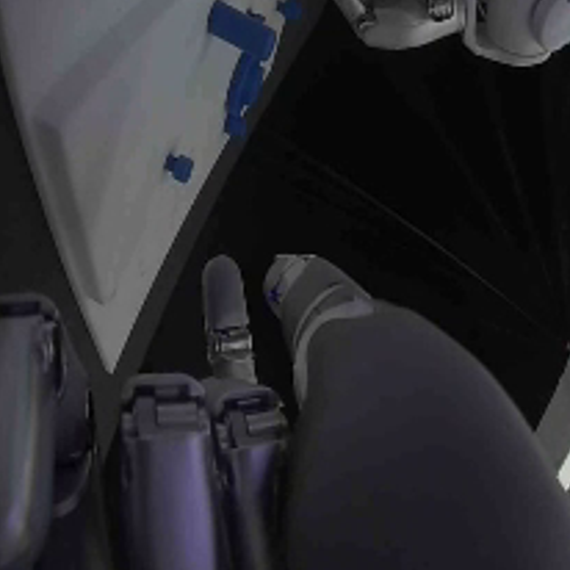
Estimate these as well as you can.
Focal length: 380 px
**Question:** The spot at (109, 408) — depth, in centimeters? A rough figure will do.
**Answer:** The spot at (109, 408) sits about 31 cm away.

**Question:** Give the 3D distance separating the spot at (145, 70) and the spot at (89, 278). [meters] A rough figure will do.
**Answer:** My estimate is 0.08 m.

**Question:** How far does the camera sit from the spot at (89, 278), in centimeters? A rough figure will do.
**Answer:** The spot at (89, 278) sits about 16 cm away.

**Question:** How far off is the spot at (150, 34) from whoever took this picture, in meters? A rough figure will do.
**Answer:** I'd estimate 0.13 m.

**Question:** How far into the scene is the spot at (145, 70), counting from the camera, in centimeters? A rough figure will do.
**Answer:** The spot at (145, 70) sits about 14 cm away.

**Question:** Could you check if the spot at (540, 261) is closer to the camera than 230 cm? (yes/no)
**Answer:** Yes.

